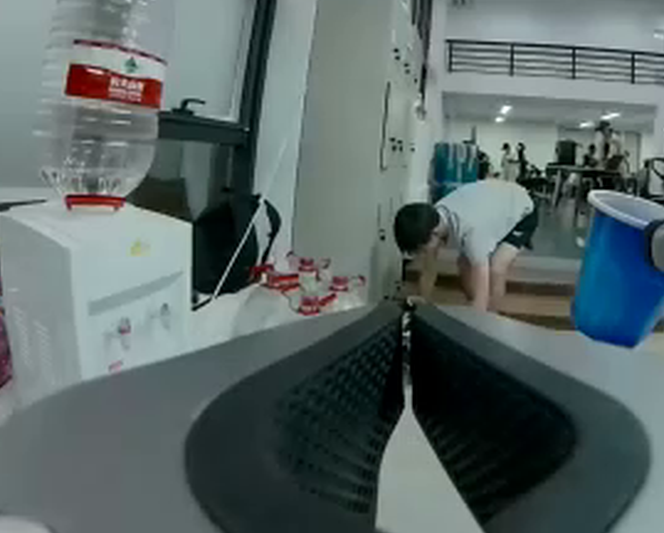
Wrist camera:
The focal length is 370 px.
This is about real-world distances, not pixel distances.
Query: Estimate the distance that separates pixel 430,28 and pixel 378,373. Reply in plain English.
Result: Around 14.8 feet, point to point.
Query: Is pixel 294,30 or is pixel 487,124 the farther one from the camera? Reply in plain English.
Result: Pixel 487,124 sits farther back.
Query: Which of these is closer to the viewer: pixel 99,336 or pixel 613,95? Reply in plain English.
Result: Looks like pixel 99,336.
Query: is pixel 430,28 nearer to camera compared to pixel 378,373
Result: no
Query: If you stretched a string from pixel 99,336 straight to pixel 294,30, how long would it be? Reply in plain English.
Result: Best guess: 5.1 feet.
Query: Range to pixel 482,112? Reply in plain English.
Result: Maybe 12.9 feet.
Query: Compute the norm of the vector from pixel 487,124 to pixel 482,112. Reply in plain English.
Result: About 0.5 feet, straight-line.
